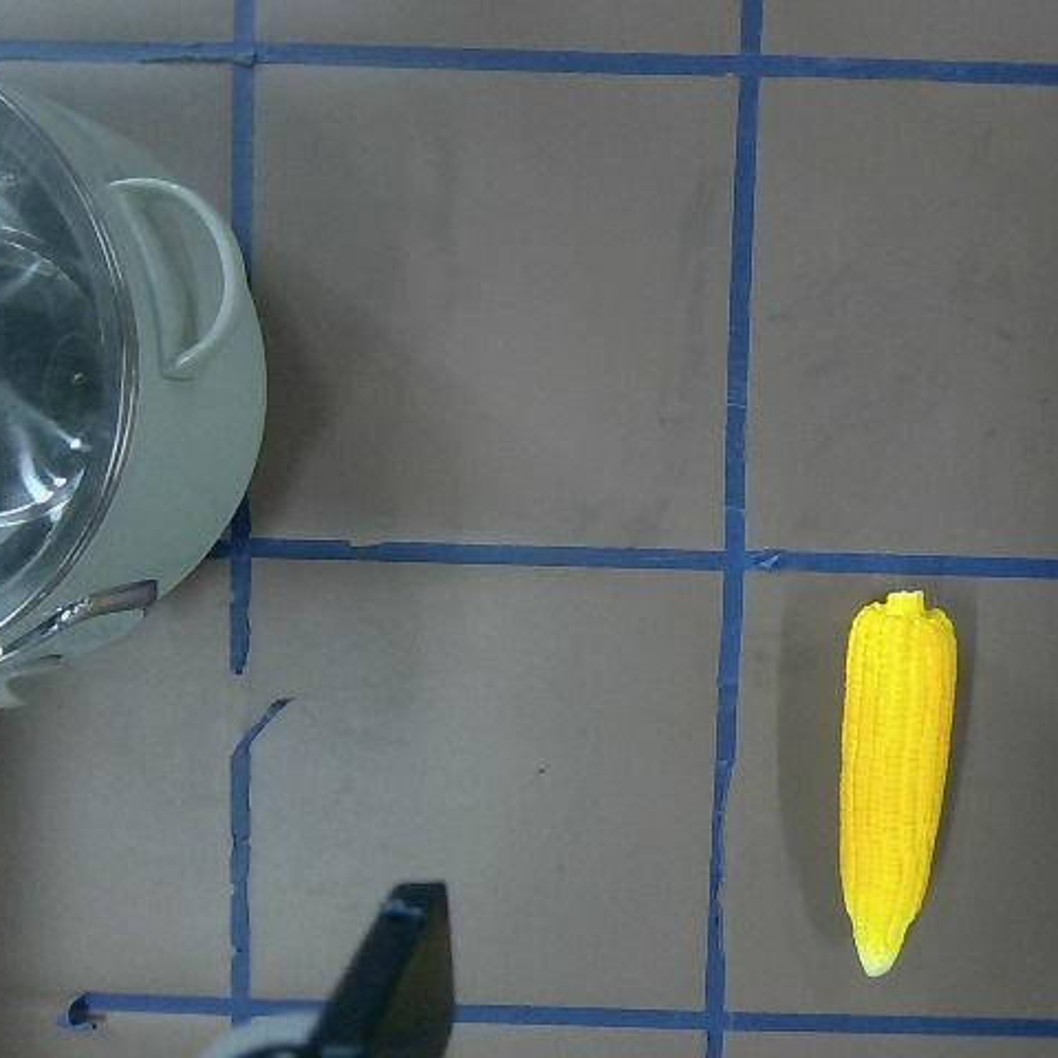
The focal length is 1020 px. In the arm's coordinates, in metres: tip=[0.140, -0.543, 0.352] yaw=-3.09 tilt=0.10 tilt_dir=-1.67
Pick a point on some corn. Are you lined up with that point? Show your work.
Corn: at (902, 651)
Spot straight below the gripper: (701, 642)
Error right in the picture ≈ 0.090 m
Error up in the picture ≈ -0.001 m
Picture right, in the arm's axes = (cos(yaw), sin(yaw)) = (cos(-3.09), sin(-3.09)) = (-0.999, -0.052)
Picture up, in the arm's axes = (-sin(yaw), cos(yaw)) = (0.052, -0.999)
Move = error right * picture right + error up * picture up = 0.090 * (-0.999, -0.052) + (-0.001) * (0.052, -0.999) = (-0.090, -0.004) m
Target = tip + move = (0.140, -0.543) + (-0.090, -0.004) = (0.050, -0.547) m
Distance to move = sqrt((-0.090)^2 + (-0.004)^2) = 0.090 m
Lined up (within 0.02 m)? 0.090 >= 0.02, so no
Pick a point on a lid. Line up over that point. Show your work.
Lid: at (49, 320)
Spot straight below the gripper: (701, 642)
Error right in the picture ≈ -0.285 m
Error up in the picture ≈ 0.155 m
Picture right, in the arm's axes = (cos(yaw), sin(yaw)) = (cos(-3.09), sin(-3.09)) = (-0.999, -0.052)
Picture up, in the arm's axes = (-sin(yaw), cos(yaw)) = (0.052, -0.999)
Move = error right * picture right + error up * picture up = -0.285 * (-0.999, -0.052) + 0.155 * (0.052, -0.999) = (0.293, -0.140) m
Target = tip + move = (0.140, -0.543) + (0.293, -0.140) = (0.433, -0.683) m
Distance to move = sqrt(0.293^2 + (-0.140)^2) = 0.325 m
Already lined up (within 0.02 m)? 0.325 >= 0.02, so no
